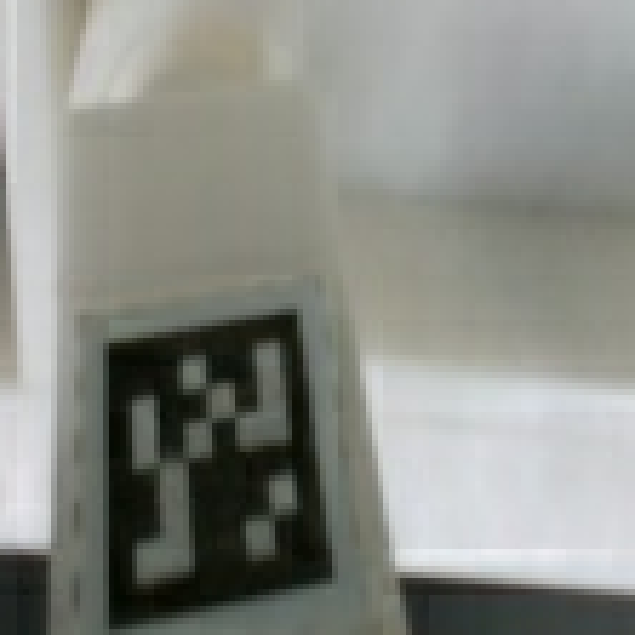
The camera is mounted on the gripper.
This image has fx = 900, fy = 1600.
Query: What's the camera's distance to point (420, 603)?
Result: Roughly 20.5 centimetres from the viewpoint.
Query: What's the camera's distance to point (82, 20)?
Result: Roughly 14.1 centimetres from the viewpoint.
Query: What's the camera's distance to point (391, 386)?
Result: Roughly 14.2 centimetres from the viewpoint.
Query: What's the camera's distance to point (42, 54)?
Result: Roughly 12.2 centimetres from the viewpoint.
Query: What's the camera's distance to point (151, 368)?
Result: Roughly 8.9 centimetres from the viewpoint.
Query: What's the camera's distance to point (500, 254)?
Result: Roughly 15.5 centimetres from the viewpoint.
